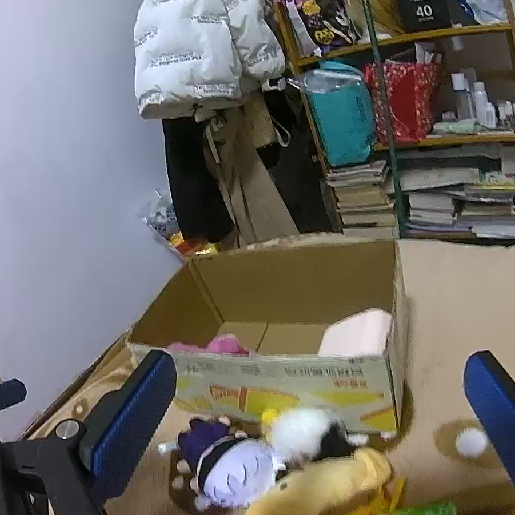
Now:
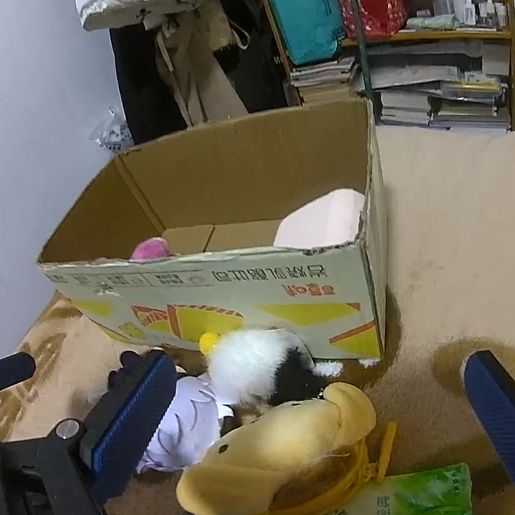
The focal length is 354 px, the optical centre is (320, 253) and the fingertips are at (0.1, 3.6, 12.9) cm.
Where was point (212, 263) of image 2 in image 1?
[286, 362]
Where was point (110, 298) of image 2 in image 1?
[192, 377]
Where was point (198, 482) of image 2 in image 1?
[263, 505]
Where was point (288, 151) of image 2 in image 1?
[333, 275]
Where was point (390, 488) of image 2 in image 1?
out of view
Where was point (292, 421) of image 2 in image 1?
[332, 468]
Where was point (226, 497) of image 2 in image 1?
out of view
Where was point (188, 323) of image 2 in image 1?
[255, 401]
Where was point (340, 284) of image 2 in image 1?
[371, 380]
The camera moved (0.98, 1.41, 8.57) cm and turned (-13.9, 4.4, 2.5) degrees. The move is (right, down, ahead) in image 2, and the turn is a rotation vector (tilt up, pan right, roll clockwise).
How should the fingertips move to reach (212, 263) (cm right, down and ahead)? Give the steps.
In image 1: (286, 362)
Lens distortion: small
With the camera's turn undone = (286, 362) rotated by (13.9, -4.4, -2.5) degrees = (263, 275)
Parallax in x = 263 - 212 = 51 px
Pixels from centre = 263 - 320 = -57 px
Depth = (focal length * move right - pixels from centre * move ahead) / parallax = (354 * 0.98 - (-57) * 8.57) / 51 = (346.92 - (-488.49)) / 51 = 835.41 / 51 = 16.4 cm
Right of the camera: about -5.2 cm
Down from the camera: about 0.5 cm
From the fingertips = (right, down, depth) - fingertips = (-5.2, 0.5, 16.4) - (0.1, 3.6, 12.9) = (-5.3, -3.1, 3.5) cm
Between the fingers? no
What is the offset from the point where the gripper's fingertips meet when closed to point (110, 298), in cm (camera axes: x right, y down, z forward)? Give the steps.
In image 1: (192, 377)
Lens distortion: too large to triangulate
Depth by eye: about 20.7 cm
Right of the camera: about -14.2 cm
Down from the camera: about 3.0 cm
From the fingertips = (right, down, depth) - fingertips = (-14.2, 3.0, 20.7) - (0.1, 3.6, 12.9) = (-14.3, -0.6, 7.8) cm
Between the fingers? no
